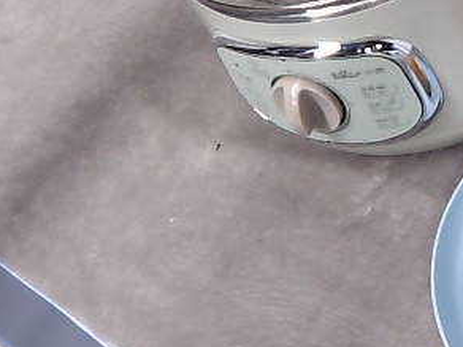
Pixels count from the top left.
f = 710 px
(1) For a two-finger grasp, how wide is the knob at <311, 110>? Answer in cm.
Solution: Close to 3.8cm.
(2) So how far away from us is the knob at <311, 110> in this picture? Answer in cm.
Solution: I'd say 35.9cm.
